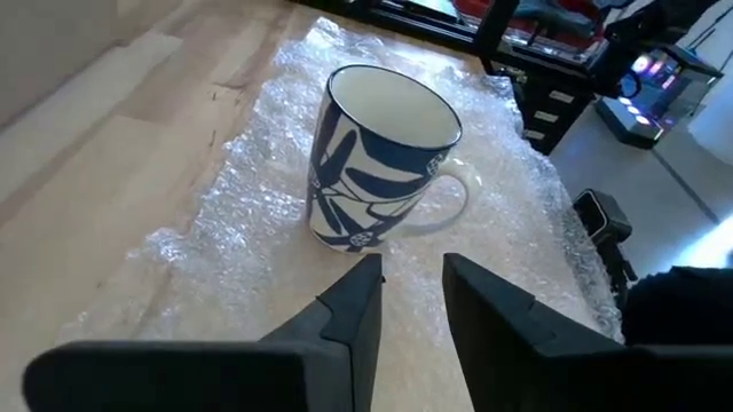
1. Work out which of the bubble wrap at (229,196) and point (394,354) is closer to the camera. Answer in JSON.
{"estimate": "point (394,354)"}
